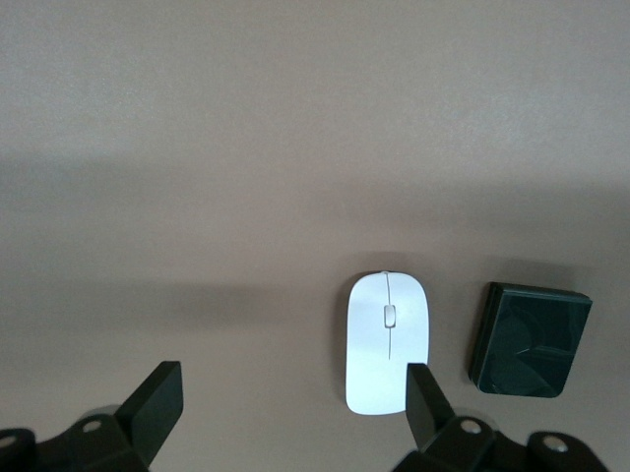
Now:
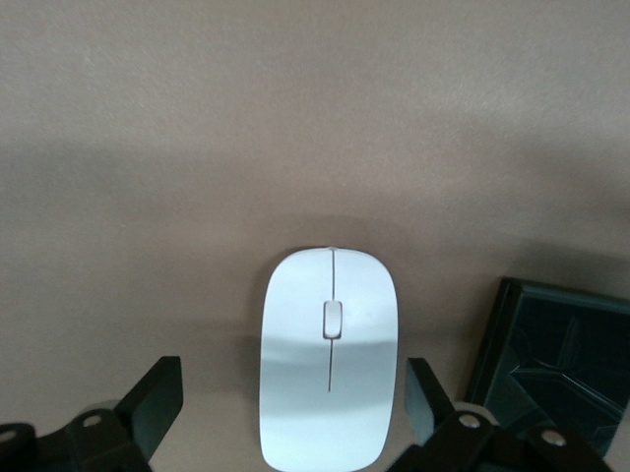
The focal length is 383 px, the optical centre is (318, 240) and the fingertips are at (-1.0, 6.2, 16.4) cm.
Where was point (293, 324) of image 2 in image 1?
[366, 320]
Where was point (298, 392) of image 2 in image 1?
[371, 360]
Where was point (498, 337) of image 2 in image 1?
[490, 322]
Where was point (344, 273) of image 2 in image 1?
[394, 288]
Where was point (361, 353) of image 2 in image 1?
[407, 335]
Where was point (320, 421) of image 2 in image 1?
[384, 378]
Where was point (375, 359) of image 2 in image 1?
[416, 339]
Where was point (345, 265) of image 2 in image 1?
[395, 283]
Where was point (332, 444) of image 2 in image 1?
[391, 393]
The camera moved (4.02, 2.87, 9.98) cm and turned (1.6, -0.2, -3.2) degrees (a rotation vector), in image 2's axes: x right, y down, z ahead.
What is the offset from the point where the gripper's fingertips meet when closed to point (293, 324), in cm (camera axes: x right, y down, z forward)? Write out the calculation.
In image 1: (366, 320)
Lens distortion: small
Corrected for the turn = (366, 320) rotated by (-1.6, 0.2, 3.2) degrees = (363, 334)
Disparity in x = 363 - 293 = 70 px
Pixels from centre = 363 - 318 = 45 px
Depth = (focal length * move right - pixels from centre * move ahead) / disparity = (383 * 4.02 - 45 * 9.98) / 70 = (1539.66 - 449.1) / 70 = 1090.56 / 70 = 15.6 cm
Right of the camera = (x - centre x) * depth / focal length = (293 - 318) * 15.6 / 383 = -1.0 cm
Down from the camera = (y - centre y) * depth / focal length = (324 - 240) * 15.6 / 383 = 3.4 cm
From the fingertips = (right, down, depth) - fingertips = (-1.0, 3.4, 15.6) - (-1.0, 6.2, 16.4) = (0.0, -2.8, -0.8) cm
Is that point where the fingertips would close? no
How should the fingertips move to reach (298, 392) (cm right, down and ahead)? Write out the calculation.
In image 1: (371, 360)
Lens distortion: small
Corrected for the turn = (371, 360) rotated by (-1.6, 0.2, 3.2) degrees = (366, 375)
Disparity in x = 366 - 298 = 68 px
Pixels from centre = 366 - 318 = 48 px
Depth = (focal length * move right - pixels from centre * move ahead) / disparity = (383 * 4.02 - 48 * 9.98) / 68 = (1539.66 - 479.04) / 68 = 1060.62 / 68 = 15.6 cm
Right of the camera = (x - centre x) * depth / focal length = (298 - 318) * 15.6 / 383 = -0.8 cm
Down from the camera = (y - centre y) * depth / focal length = (392 - 240) * 15.6 / 383 = 6.2 cm
From the fingertips = (right, down, depth) - fingertips = (-0.8, 6.2, 15.6) - (-1.0, 6.2, 16.4) = (0.2, 0.0, -0.8) cm
Is that point where the fingertips would close? yes
